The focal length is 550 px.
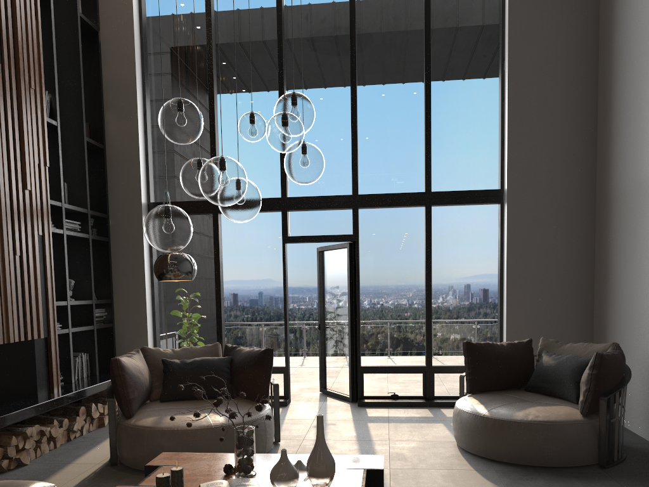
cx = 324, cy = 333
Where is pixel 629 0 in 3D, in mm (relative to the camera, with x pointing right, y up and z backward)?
(2887, 3148, -5248)

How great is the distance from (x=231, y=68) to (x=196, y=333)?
3255mm

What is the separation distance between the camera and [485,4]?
6344 millimetres

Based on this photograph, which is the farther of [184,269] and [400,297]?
[400,297]

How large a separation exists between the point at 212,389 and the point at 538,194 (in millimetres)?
4143

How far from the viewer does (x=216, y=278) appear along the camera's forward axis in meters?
6.84

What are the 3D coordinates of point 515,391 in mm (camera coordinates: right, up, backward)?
(1799, -543, -5223)

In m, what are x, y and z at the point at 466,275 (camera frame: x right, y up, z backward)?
(1.70, 0.70, -6.61)

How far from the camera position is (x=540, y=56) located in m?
6.08

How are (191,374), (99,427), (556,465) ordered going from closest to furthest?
1. (556,465)
2. (191,374)
3. (99,427)

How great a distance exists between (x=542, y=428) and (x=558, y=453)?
0.22 meters

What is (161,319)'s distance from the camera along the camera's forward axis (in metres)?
7.07

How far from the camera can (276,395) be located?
5.06m

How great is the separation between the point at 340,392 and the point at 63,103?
4677mm

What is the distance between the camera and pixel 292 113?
263cm

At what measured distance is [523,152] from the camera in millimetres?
6177

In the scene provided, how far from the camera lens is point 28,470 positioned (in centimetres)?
446

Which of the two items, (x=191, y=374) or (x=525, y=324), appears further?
(x=525, y=324)

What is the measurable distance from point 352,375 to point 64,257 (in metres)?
3.48

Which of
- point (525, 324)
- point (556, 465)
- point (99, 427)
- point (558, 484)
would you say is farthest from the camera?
point (525, 324)

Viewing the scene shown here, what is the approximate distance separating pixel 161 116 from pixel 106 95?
446cm

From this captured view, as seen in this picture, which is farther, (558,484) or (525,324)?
(525,324)

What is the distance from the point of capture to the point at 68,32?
6.13 metres
